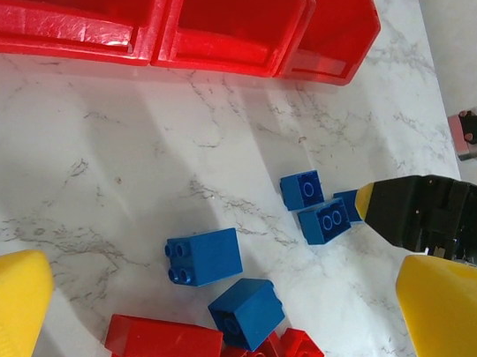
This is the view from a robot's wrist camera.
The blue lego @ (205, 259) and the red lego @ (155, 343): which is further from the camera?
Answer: blue lego
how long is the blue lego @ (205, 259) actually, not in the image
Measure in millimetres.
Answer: 47
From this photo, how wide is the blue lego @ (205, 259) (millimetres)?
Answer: 31
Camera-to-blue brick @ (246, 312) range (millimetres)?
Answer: 234
